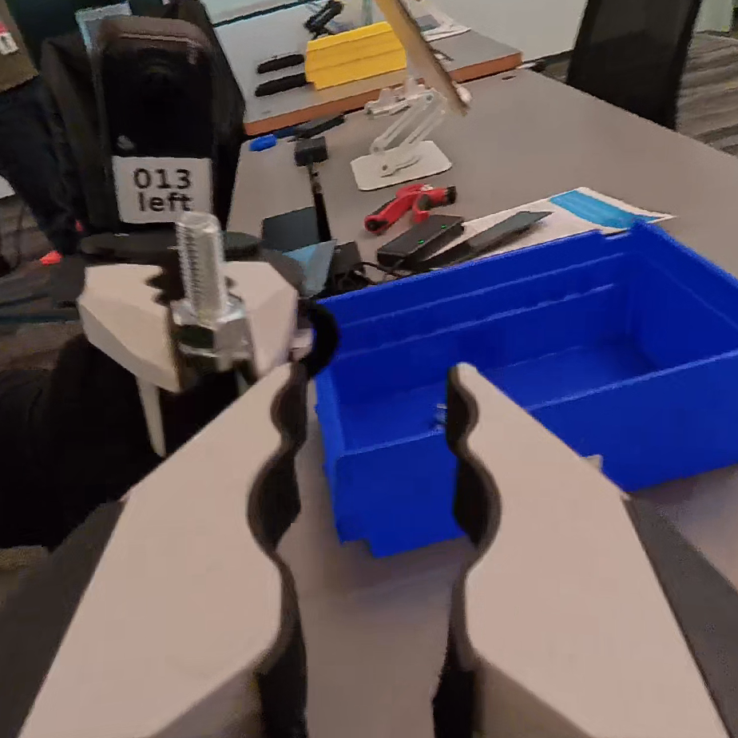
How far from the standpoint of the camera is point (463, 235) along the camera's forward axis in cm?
90.2

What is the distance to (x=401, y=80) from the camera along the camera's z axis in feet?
5.99

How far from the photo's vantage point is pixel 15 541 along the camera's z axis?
386mm

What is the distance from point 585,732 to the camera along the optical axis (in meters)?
0.06

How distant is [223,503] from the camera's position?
0.09m

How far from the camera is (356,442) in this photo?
540 millimetres

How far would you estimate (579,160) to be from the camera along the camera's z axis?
41.90 inches

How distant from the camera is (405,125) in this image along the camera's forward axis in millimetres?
1293

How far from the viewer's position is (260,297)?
20.3cm
